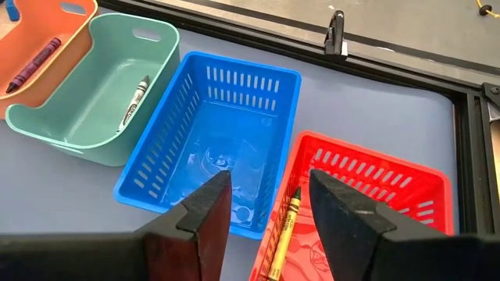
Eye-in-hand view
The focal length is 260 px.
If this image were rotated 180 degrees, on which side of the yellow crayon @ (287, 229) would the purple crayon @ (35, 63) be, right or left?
right
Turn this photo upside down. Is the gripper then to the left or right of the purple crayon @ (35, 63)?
left
